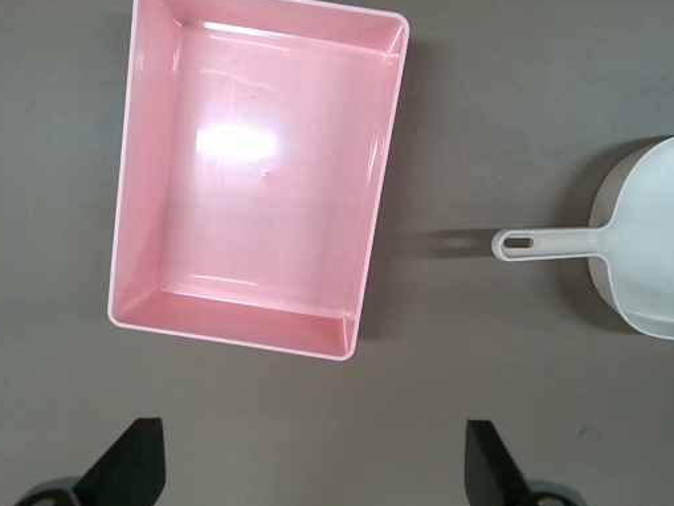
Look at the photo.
**Give me the range from the camera to point <536, 500>. [cm] Leave out the unit.**
10.7

**From the camera's point of view, how much farther is the bin near <257, 184> than point <146, 60>? [cm] Leave out the unit.**
9.1

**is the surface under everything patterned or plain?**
plain grey, nearly unmarked

**how far is point <208, 325> from the bin near <257, 184> in real life
[cm] Leave out the unit.**
16.1

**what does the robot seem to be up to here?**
it's hovering over a table with its gripper open, maybe about to move the white pan or the pink tray, but it isn't holding anything yet.

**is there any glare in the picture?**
yeah, a bright reflection inside the pink tray

